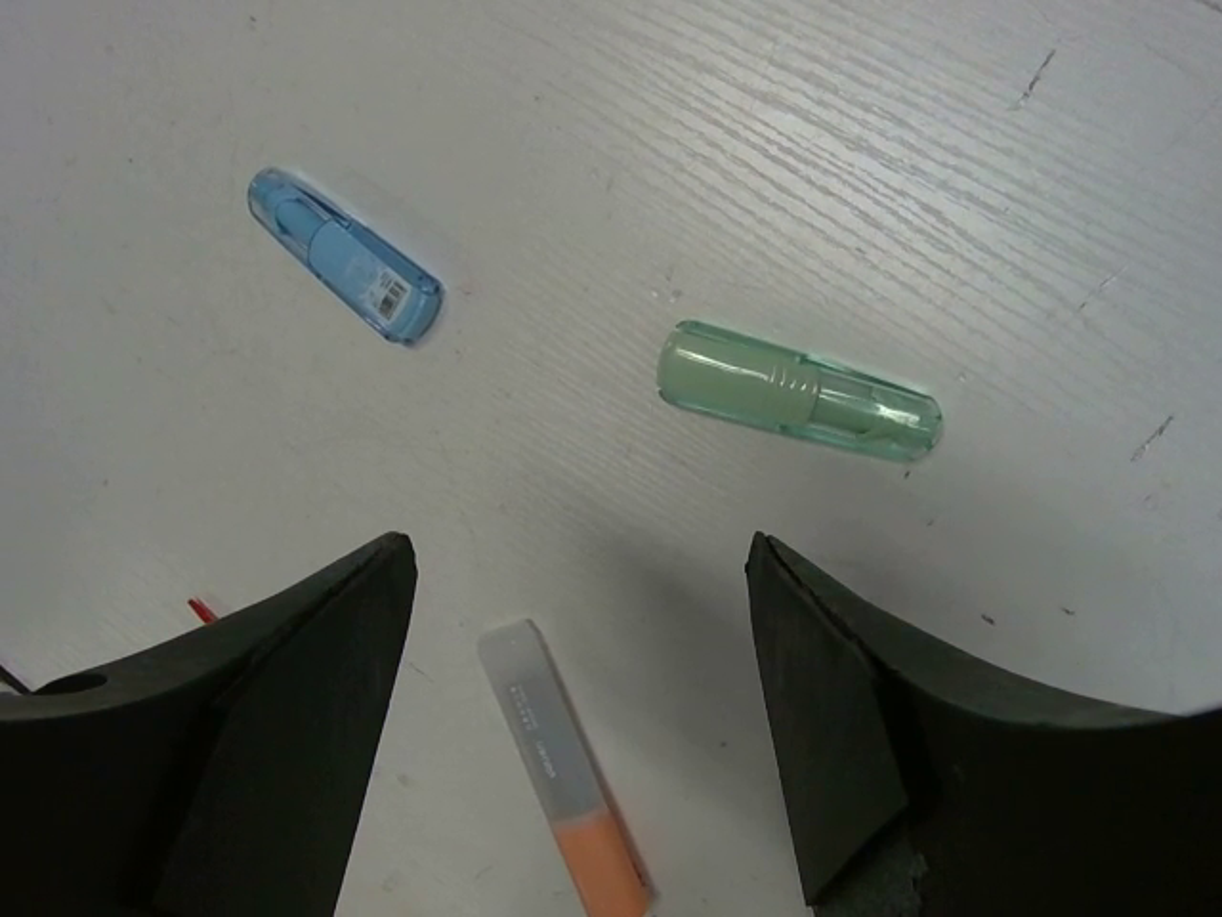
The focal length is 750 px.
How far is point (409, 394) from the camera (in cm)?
27.8
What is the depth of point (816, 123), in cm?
21.9
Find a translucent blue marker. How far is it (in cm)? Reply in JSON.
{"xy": [344, 281], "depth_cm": 26.3}
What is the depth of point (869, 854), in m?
0.082
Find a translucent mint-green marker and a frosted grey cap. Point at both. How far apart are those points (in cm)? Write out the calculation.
Translucent mint-green marker: pixel (799, 392), depth ~ 22.3 cm
Frosted grey cap: pixel (564, 765), depth ~ 27.3 cm
Difference in the image plane ~ 15.0 cm
Depth difference = 27.3 - 22.3 = 5.0 cm
Total distance = sqrt(difference in the image plane**2 + depth difference**2) = sqrt(15.0**2 + 5.0**2) = 15.8 cm
